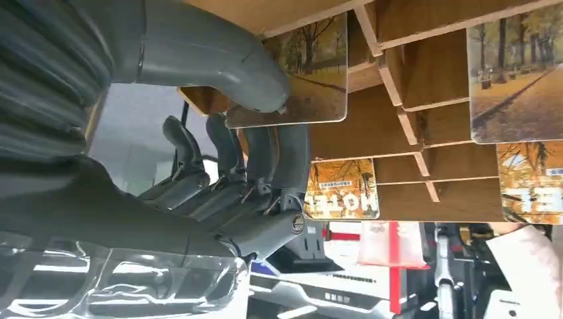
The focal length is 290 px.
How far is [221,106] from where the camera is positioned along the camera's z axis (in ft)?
0.582

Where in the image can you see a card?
(303, 72)

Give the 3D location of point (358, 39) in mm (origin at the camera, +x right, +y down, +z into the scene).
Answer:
(31, -50, 118)

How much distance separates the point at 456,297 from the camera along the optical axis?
5.617ft

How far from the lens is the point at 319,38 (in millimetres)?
123

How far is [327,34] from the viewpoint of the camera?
0.122 m

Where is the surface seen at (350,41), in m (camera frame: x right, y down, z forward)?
(0.029, -0.050, 0.120)

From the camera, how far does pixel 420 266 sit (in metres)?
0.358

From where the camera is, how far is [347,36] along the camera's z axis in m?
0.119

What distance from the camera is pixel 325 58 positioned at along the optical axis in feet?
0.398

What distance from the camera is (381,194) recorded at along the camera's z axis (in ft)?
0.620
